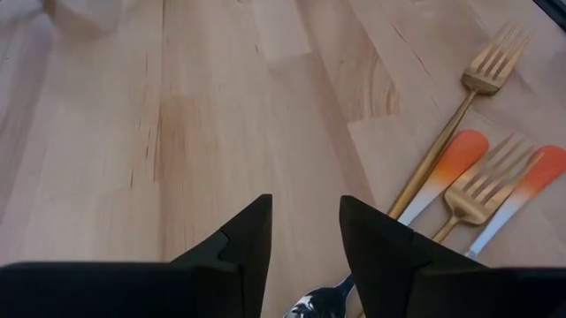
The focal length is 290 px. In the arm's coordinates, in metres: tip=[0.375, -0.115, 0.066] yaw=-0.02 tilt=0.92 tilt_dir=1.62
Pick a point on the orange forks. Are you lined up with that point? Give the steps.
Orange forks: pixel (462, 154)
Going straight down, the gripper lands at: (314, 258)
Error right in the picture ≈ 0.101 m
Error up in the picture ≈ 0.063 m
Picture right, in the arm's axes = (cos(yaw), sin(yaw)) = (cos(-0.02), sin(-0.02)) = (1.000, -0.020)
Picture up, in the arm's axes = (-sin(yaw), cos(yaw)) = (0.020, 1.000)
Move = error right * picture right + error up * picture up = 0.101 * (1.000, -0.020) + 0.063 * (0.020, 1.000) = (0.102, 0.061) m
New position = tip + move = (0.375, -0.115) + (0.102, 0.061) = (0.477, -0.054) m
Length of the move = sqrt(0.102^2 + 0.061^2) = 0.119 m
Lined up (within 0.02 m)? 0.119 >= 0.02, so no
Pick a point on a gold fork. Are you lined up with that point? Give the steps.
Gold fork: pixel (478, 88)
Going straight down, the gripper lands at: (314, 258)
Error right in the picture ≈ 0.129 m
Error up in the picture ≈ 0.118 m
Picture right, in the arm's axes = (cos(yaw), sin(yaw)) = (cos(-0.02), sin(-0.02)) = (1.000, -0.020)
Picture up, in the arm's axes = (-sin(yaw), cos(yaw)) = (0.020, 1.000)
Move = error right * picture right + error up * picture up = 0.129 * (1.000, -0.020) + 0.118 * (0.020, 1.000) = (0.131, 0.115) m
New position = tip + move = (0.375, -0.115) + (0.131, 0.115) = (0.506, 0.000) m
Length of the move = sqrt(0.131^2 + 0.115^2) = 0.174 m
Lined up (within 0.02 m)? 0.174 >= 0.02, so no
